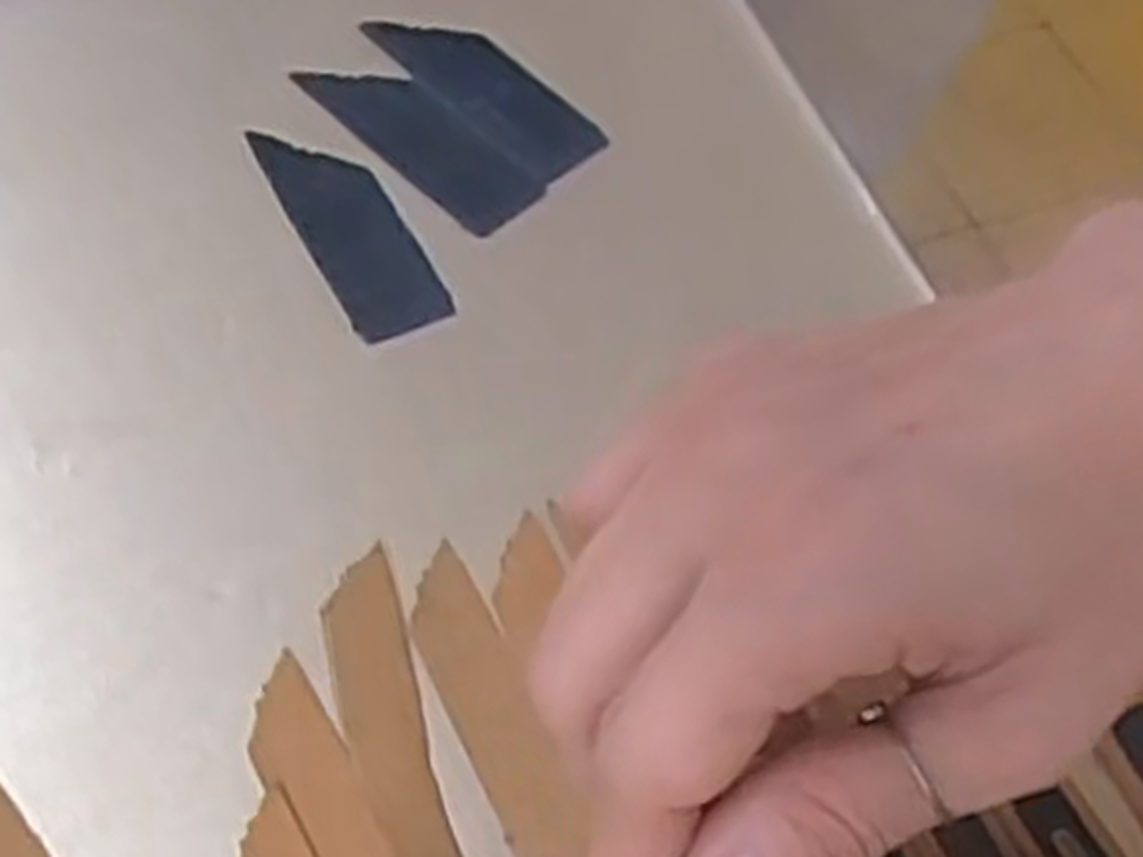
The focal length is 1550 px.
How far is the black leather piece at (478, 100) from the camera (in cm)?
37.4
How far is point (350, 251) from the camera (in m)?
0.35
